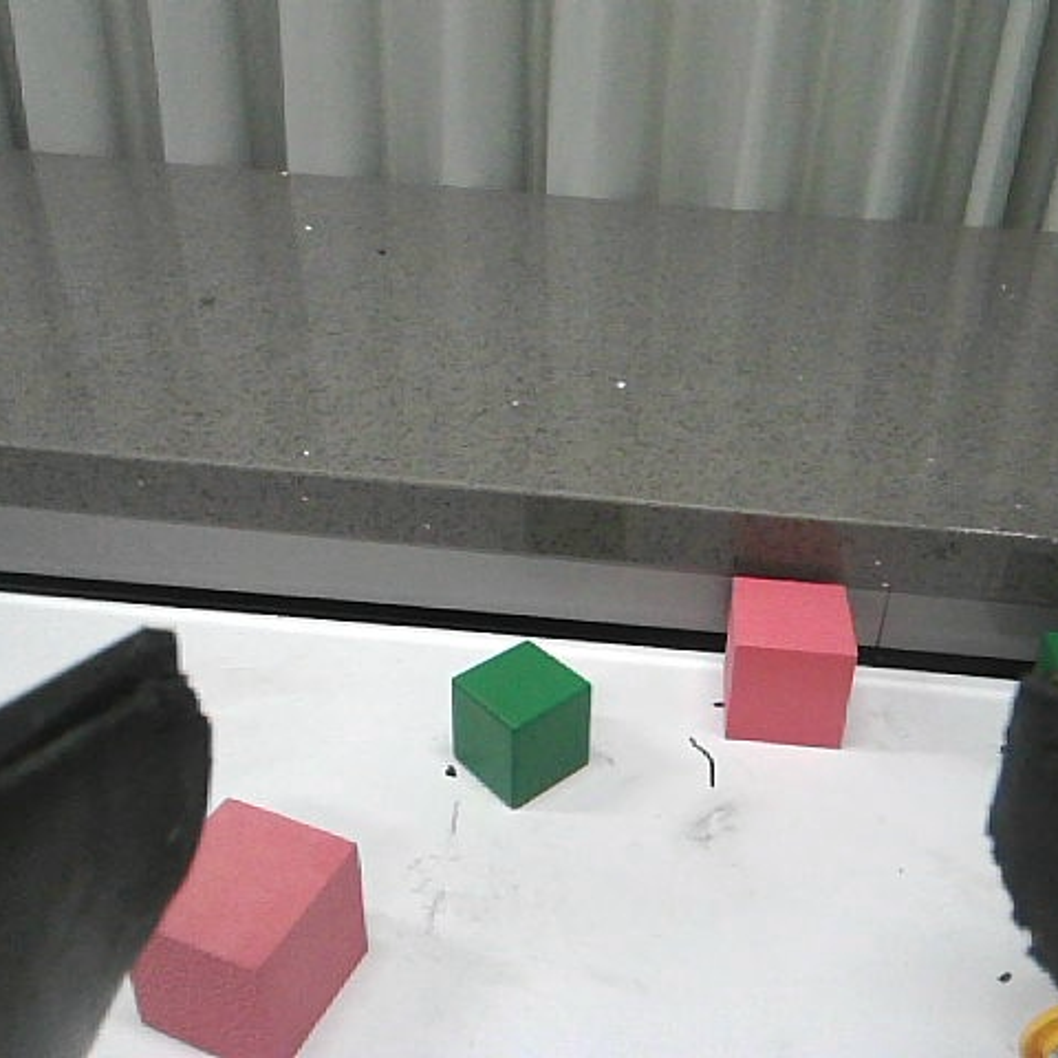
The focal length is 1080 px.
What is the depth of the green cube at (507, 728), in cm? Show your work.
Physical size ~ 7.2 cm
Opposite edges: (460, 759), (584, 679)
Size in pixels = sqrt((584 - 460)**2 + (759 - 679)**2) = 148 px
Distance from the camera = focal length * physical size / size in pixels = 1080 * 7.2 / 148 = 52.5 cm
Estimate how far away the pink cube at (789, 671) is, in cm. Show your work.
Physical size ~ 8.1 cm
Opposite edges: (784, 741), (797, 583)
Size in pixels = sqrt((797 - 784)**2 + (741 - 583)**2) = 159 px
Distance from the camera = focal length * physical size / size in pixels = 1080 * 8.1 / 159 = 55.0 cm
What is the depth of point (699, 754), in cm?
54.2
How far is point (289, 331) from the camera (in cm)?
76.1
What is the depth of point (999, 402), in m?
0.719
